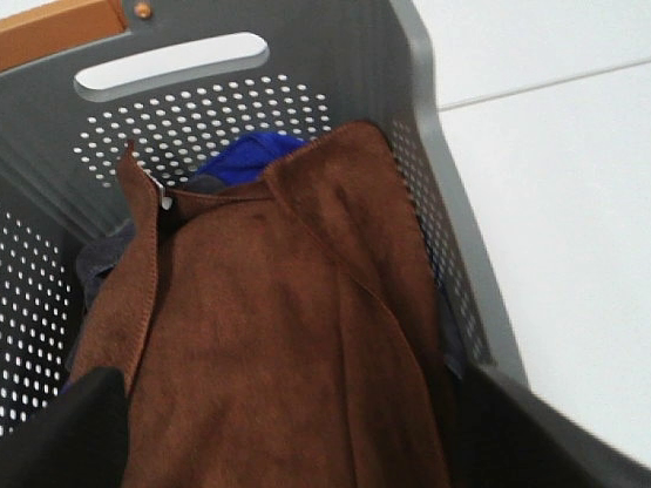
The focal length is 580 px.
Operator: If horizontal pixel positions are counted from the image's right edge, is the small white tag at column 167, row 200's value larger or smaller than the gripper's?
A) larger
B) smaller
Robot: A)
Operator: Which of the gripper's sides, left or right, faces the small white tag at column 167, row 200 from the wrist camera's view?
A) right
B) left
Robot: B)
